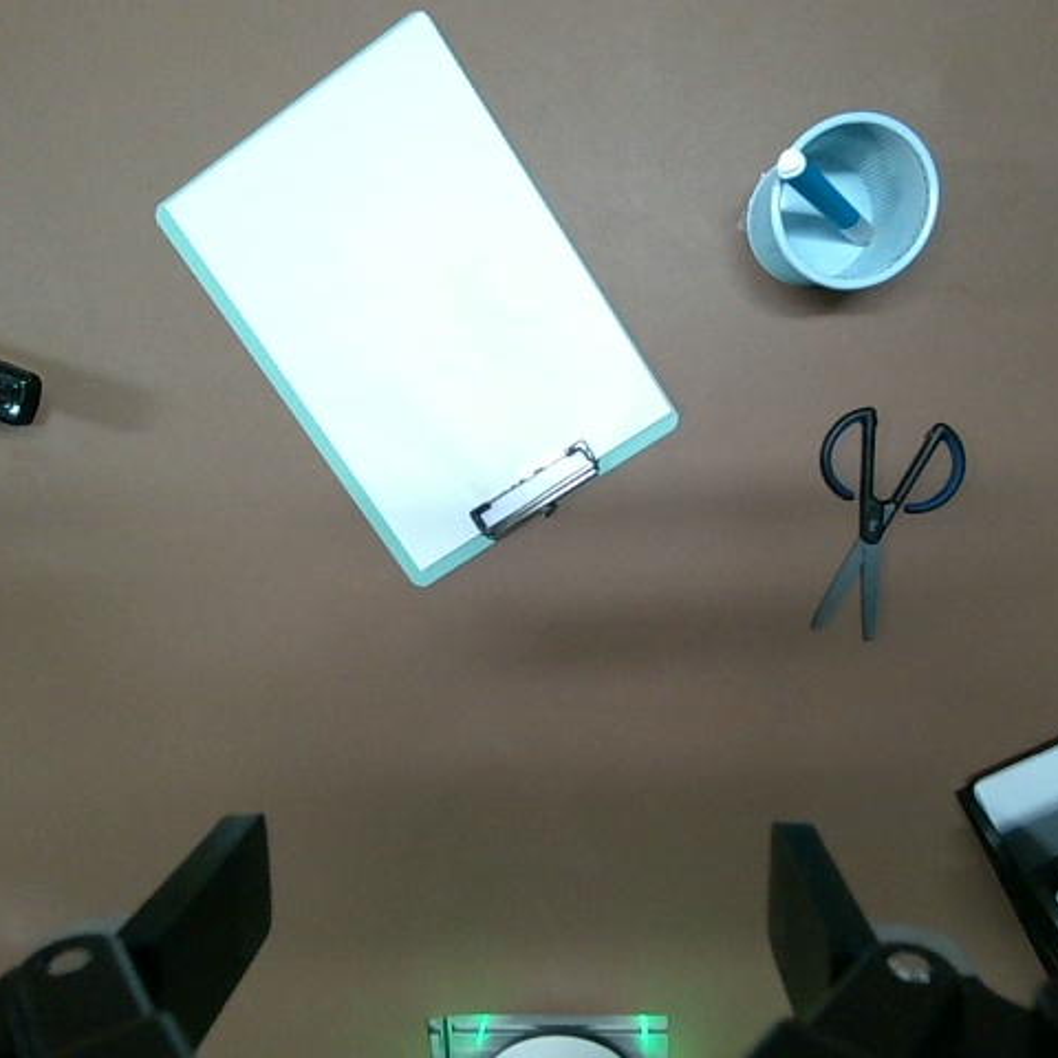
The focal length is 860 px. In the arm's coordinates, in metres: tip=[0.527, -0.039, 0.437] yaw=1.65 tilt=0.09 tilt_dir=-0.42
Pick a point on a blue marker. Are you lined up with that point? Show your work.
Blue marker: at (825, 195)
Spot straight below the gripper: (588, 493)
Offset right in the picture ≈ 0.137 m
Offset up in the picture ≈ 0.181 m
Picture right, in the arm's axes = (cos(yaw), sin(yaw)) = (cos(1.65), sin(1.65)) = (-0.079, 0.997)
Picture up, in the arm's axes = (-sin(yaw), cos(yaw)) = (-0.997, -0.079)
Move = offset right × picture right + offset up × picture up = 0.137 × (-0.079, 0.997) + 0.181 × (-0.997, -0.079) = (-0.191, 0.122) m
Goal = tip + move = (0.527, -0.039) + (-0.191, 0.122) = (0.336, 0.083) m
Length of the move = √((-0.191)² + 0.122²) = 0.227 m
Lined up (within 0.02 m)? 0.227 ≥ 0.02, so no
